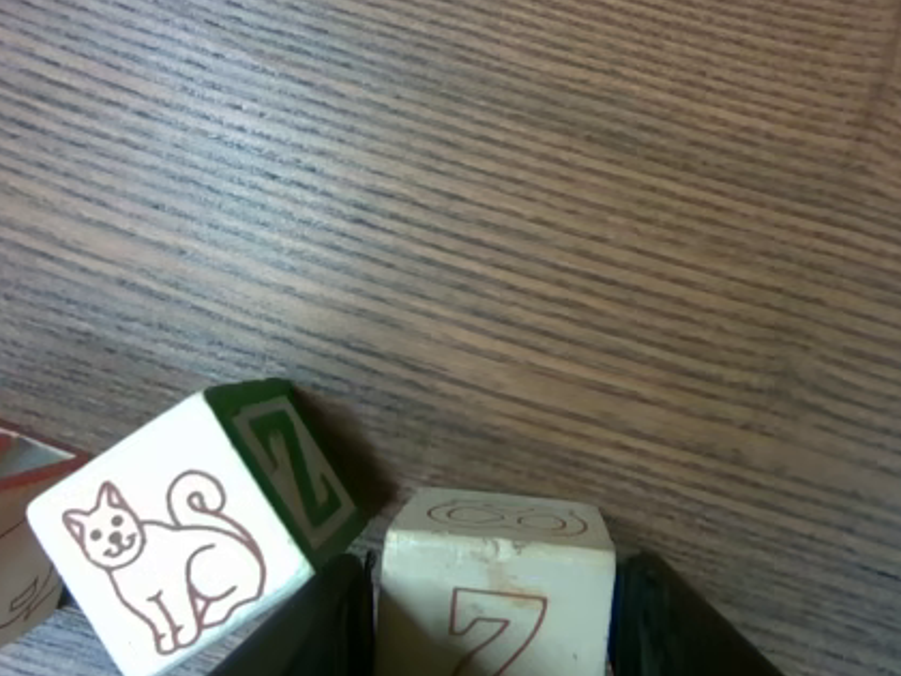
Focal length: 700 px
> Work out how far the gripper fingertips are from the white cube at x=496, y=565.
About 0.015 m from the white cube at x=496, y=565.
